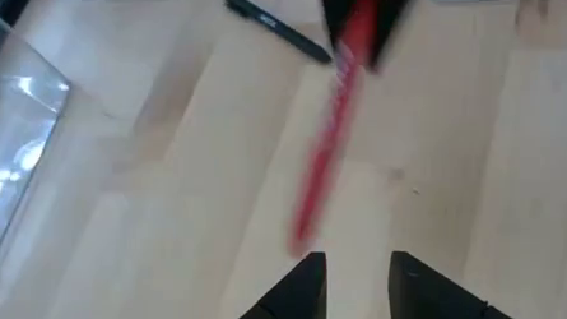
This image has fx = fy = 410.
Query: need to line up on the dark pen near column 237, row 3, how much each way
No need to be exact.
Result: left: 3 inches; up: 4 inches
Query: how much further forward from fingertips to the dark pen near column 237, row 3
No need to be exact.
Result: 12 inches
